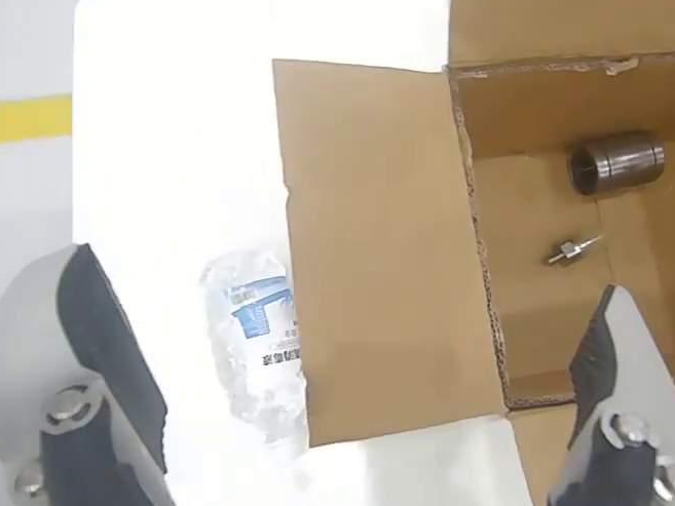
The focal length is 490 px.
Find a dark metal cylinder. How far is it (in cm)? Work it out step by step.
Location: (617, 166)
Edge pixels: (611, 137), (624, 190)
Size in pixels = sqrt((624 - 611)**2 + (190 - 137)**2) = 55 px
True size ~ 5.1 cm
Distance = focal length * true size / size in pixels = 490 * 5.1 / 55 = 45.4 cm
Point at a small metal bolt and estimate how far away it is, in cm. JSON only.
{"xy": [573, 249], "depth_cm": 46.2}
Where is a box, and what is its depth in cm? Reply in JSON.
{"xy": [670, 241], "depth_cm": 49.3}
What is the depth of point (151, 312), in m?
0.45
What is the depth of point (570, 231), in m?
0.49
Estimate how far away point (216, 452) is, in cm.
43.2
